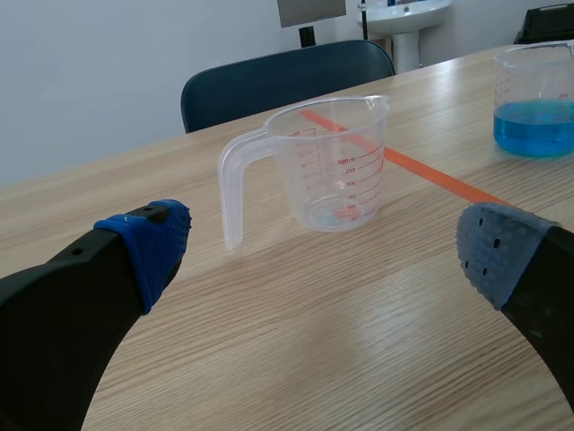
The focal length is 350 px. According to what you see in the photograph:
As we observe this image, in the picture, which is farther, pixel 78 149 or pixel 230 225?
pixel 78 149

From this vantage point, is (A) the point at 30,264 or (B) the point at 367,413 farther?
(A) the point at 30,264

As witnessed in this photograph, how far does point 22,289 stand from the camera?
5.8 cm

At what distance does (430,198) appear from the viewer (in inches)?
12.14

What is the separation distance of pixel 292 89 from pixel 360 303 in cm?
59.1

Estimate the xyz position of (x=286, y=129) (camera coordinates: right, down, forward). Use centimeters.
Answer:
(-0.3, -7.4, 28.5)

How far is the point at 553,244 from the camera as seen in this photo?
7.6 cm

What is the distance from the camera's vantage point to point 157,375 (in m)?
0.200

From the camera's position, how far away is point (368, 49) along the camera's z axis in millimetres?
743

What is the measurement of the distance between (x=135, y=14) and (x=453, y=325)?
1092 mm

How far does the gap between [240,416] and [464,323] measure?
12.9 cm

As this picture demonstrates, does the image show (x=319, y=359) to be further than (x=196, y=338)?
No

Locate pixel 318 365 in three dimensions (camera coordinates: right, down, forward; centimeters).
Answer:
(1.5, 7.7, 18.9)

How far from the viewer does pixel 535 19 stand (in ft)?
5.484

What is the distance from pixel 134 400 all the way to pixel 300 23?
1.305m

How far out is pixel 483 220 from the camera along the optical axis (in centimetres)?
9.7

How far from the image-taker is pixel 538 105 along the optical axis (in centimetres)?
31.0

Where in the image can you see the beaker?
(332, 166)
